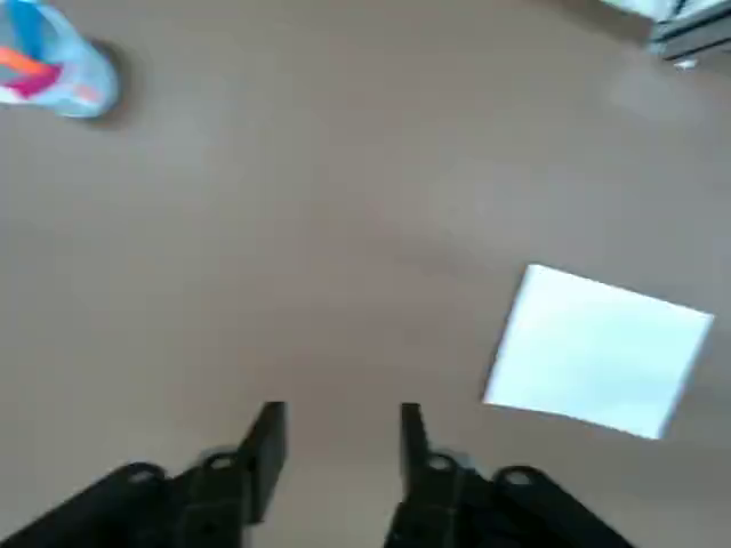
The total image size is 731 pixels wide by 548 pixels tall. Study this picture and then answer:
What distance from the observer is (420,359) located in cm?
61.6

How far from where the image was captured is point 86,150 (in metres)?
0.496

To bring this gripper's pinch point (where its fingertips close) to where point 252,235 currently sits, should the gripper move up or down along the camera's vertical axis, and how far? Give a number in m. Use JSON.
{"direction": "up", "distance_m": 0.106}

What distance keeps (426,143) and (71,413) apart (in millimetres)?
561

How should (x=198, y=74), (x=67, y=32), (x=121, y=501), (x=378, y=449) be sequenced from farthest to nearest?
(x=378, y=449), (x=198, y=74), (x=67, y=32), (x=121, y=501)

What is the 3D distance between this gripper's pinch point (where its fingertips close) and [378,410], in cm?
48.4

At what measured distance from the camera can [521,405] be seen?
656 millimetres

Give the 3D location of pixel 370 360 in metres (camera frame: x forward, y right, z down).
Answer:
(0.604, 0.004, 0.109)

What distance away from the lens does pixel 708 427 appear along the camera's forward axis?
0.723 meters

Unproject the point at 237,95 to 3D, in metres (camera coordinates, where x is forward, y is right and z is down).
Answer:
(0.511, -0.151, -0.215)

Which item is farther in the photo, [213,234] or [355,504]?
[355,504]

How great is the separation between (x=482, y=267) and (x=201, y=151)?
0.386m

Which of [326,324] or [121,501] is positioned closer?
[121,501]

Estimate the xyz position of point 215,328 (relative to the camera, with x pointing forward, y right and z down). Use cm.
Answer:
(56.0, -19.2, 6.1)

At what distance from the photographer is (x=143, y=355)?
0.551 m

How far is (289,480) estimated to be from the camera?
61.9 cm

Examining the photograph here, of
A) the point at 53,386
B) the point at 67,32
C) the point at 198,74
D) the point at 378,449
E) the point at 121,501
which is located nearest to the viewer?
the point at 121,501

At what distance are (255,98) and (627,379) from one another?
66.4 centimetres

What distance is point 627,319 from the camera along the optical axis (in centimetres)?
65.6

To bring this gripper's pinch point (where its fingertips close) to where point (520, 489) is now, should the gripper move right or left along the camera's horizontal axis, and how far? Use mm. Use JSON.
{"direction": "right", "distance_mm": 42}

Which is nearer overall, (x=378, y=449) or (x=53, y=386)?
(x=53, y=386)

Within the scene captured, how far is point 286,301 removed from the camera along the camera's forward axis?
0.569 m

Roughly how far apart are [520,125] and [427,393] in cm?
38.4

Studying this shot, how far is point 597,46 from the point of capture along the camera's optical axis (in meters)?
0.570

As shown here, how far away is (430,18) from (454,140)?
146mm

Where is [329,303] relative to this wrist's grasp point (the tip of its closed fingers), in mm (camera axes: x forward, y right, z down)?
(423, -41, -21)

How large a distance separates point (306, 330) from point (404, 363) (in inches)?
5.67
